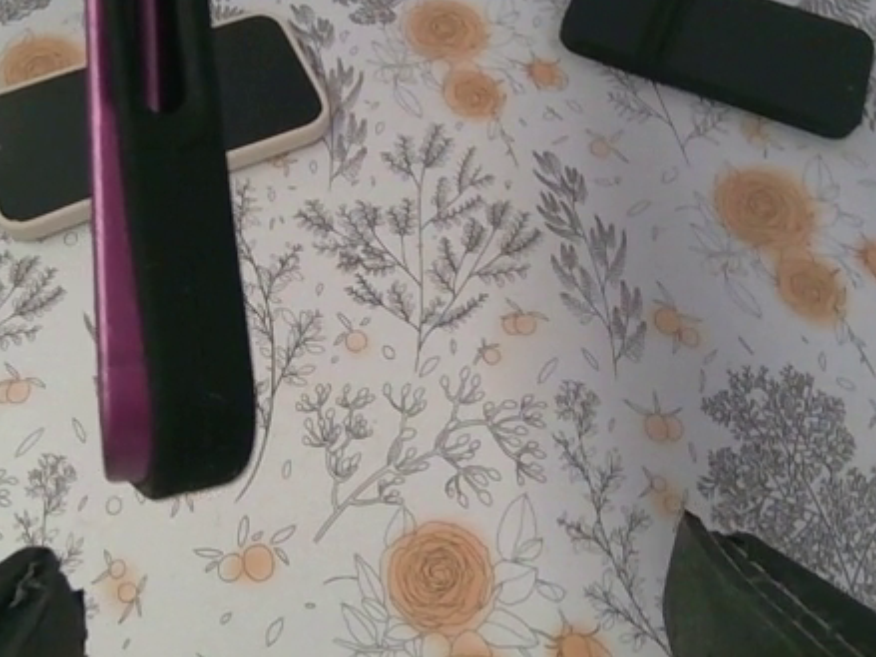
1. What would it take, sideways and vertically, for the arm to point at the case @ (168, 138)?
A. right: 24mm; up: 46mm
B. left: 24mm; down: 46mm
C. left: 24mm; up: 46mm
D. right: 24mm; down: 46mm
C.
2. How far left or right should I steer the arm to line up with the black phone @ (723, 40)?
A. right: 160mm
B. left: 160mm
A.
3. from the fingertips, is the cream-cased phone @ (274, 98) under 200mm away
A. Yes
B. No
B.
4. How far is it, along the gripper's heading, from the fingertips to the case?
17mm
